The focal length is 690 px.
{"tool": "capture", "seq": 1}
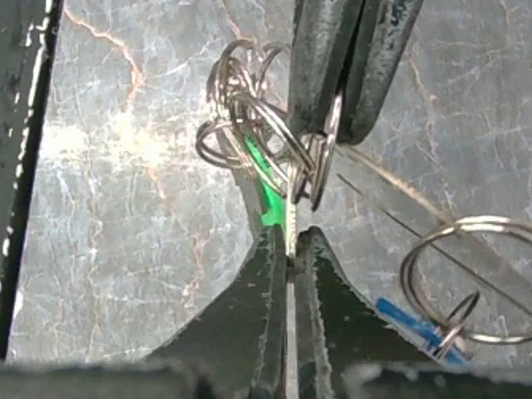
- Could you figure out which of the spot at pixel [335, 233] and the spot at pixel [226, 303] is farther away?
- the spot at pixel [335, 233]
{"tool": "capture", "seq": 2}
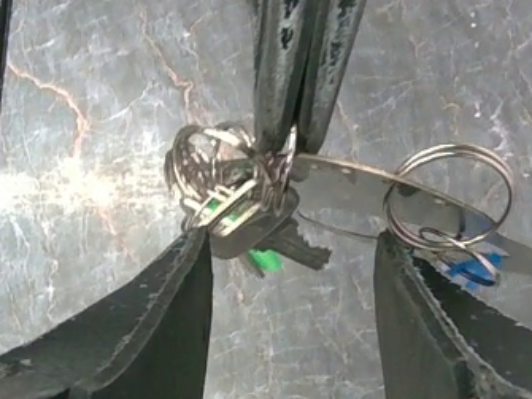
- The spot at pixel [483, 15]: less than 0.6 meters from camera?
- yes
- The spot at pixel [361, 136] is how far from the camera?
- 0.407 meters
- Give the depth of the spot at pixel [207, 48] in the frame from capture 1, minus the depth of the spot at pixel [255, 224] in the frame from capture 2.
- 0.229 meters
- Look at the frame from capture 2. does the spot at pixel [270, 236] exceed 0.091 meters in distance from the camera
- yes
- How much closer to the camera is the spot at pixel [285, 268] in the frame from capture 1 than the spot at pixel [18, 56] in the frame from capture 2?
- 0.302 meters
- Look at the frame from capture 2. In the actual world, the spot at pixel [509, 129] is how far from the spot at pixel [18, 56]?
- 0.301 meters
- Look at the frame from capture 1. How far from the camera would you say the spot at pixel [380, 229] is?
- 0.352 meters
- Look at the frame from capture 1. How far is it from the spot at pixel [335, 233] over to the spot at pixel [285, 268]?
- 0.238 meters
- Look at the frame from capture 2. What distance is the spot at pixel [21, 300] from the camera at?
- 0.385 meters
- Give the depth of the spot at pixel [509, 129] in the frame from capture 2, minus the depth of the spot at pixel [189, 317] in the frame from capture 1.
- 0.055 meters
